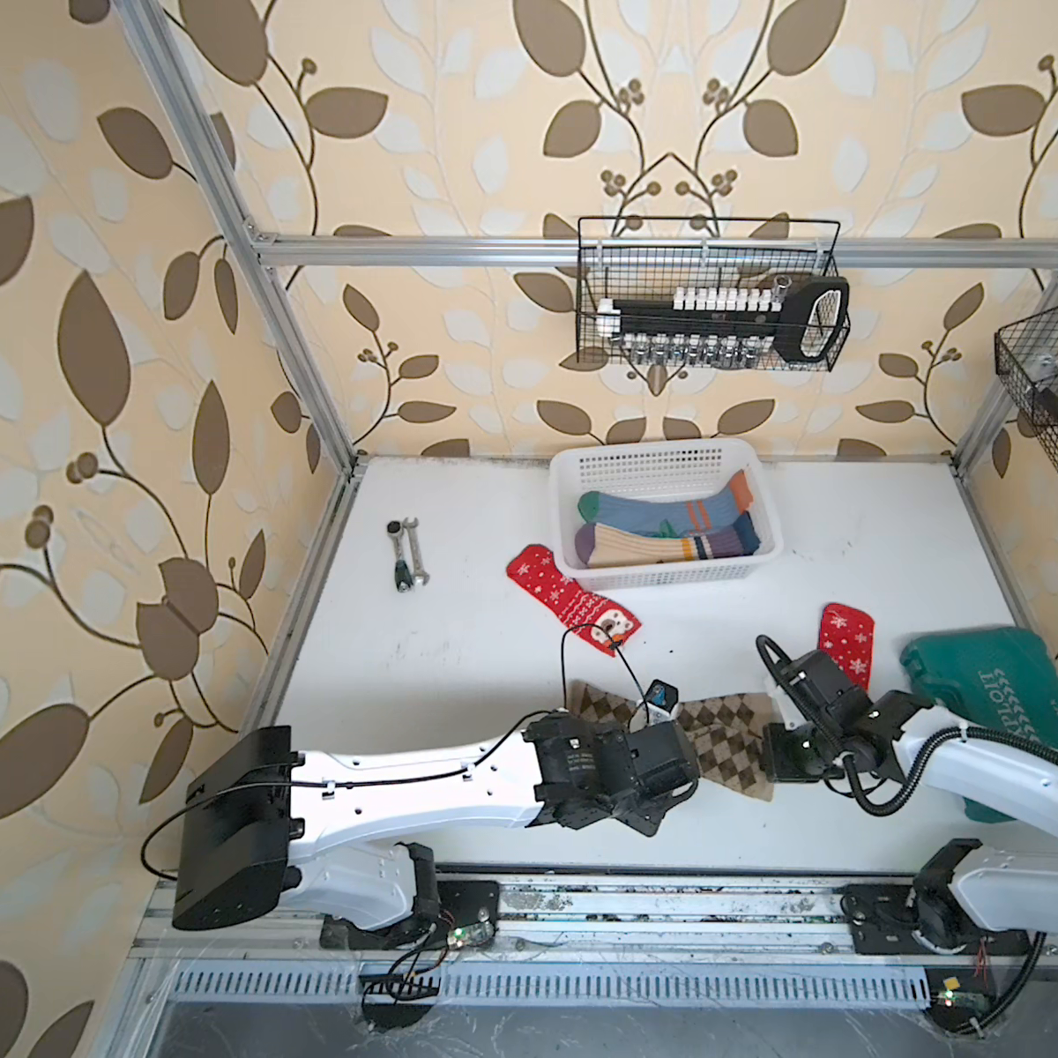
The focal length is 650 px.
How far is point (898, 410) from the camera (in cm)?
117.9
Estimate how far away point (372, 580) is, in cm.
105.5
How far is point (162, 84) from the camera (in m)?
0.77
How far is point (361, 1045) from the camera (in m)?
0.67
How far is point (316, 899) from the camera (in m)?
0.53
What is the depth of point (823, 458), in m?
1.27
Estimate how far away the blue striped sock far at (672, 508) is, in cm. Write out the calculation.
Real size ~ 28.2 cm
Edges: (589, 519), (754, 496)
Size in the image = sqrt((754 - 589)**2 + (519 - 496)**2) = 167 px
Distance = focal length * real size / size in the image = 650 * 28.2 / 167 = 109.8 cm
